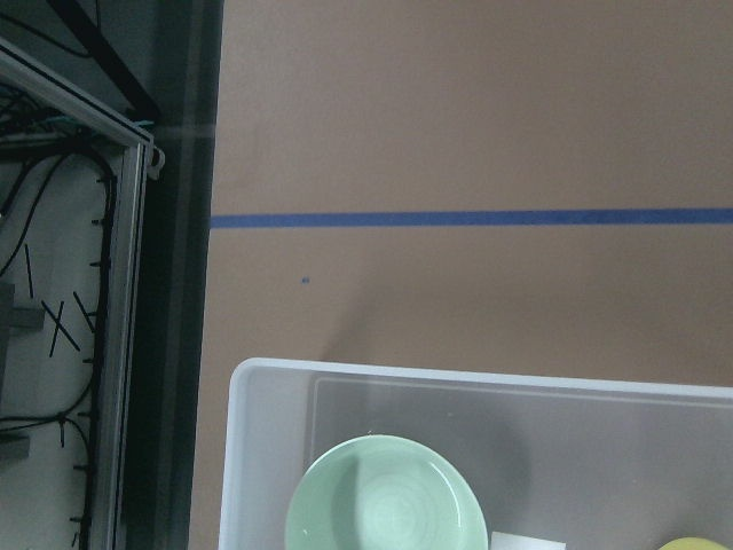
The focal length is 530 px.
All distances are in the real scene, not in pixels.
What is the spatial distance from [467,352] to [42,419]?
1.21 metres

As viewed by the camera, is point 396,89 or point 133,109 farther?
point 133,109

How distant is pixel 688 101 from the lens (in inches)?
13.55

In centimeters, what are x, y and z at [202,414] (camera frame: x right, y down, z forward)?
(-12.0, 9.9, 38.8)

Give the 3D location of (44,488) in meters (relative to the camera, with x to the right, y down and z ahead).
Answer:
(-0.729, 0.476, 1.197)

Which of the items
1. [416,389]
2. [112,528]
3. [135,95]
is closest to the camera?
[416,389]

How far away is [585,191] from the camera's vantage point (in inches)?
13.83

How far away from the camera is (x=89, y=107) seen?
3.564ft

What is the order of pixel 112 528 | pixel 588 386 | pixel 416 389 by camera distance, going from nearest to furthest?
pixel 588 386, pixel 416 389, pixel 112 528

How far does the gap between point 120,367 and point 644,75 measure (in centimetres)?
116.6

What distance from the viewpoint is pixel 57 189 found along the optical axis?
1.28 metres

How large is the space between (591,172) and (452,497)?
0.759ft

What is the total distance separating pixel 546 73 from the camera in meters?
0.36

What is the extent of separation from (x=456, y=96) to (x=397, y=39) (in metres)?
0.06

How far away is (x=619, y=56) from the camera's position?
14.02 inches

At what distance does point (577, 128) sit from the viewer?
0.36m

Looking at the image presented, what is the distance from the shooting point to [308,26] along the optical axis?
0.41m

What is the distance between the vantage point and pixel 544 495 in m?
0.33

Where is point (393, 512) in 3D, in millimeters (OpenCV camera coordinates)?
(17, 155, 352)

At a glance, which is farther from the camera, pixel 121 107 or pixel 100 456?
pixel 121 107

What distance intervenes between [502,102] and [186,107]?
1.19 meters

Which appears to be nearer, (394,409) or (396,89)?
(394,409)

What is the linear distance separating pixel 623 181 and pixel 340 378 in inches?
9.03
